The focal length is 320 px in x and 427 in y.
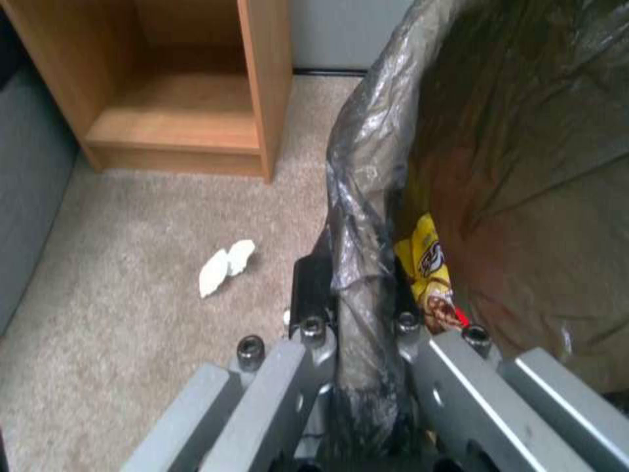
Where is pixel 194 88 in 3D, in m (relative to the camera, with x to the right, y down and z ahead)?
(-0.286, -0.270, 0.763)

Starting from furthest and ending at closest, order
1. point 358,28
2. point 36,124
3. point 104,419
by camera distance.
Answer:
point 358,28 → point 36,124 → point 104,419

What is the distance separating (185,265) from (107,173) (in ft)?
1.005

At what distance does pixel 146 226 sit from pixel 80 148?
10.80 inches

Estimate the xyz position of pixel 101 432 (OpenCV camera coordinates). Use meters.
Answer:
(-0.312, 0.213, 0.465)

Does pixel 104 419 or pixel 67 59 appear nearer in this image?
pixel 104 419

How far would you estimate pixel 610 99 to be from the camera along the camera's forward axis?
0.574 ft

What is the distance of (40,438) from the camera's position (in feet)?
1.515

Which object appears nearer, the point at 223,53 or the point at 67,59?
the point at 67,59

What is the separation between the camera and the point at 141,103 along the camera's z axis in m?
0.737

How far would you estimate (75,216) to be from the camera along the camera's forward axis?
0.668m

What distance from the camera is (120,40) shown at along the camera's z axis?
2.513 feet

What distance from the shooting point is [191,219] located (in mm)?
660

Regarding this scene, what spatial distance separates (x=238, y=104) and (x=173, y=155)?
16.8 centimetres

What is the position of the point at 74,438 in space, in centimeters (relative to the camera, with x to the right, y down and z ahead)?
(-34.8, 21.9, 46.1)

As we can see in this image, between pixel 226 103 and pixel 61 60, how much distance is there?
12.33 inches

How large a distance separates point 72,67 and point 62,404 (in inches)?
19.22

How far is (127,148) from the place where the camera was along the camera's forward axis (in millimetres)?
697

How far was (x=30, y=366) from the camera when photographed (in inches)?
20.23

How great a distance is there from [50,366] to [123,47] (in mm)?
575

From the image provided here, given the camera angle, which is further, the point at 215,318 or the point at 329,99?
the point at 329,99

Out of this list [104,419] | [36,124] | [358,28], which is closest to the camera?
[104,419]

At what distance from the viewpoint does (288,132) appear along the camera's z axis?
78.2 centimetres
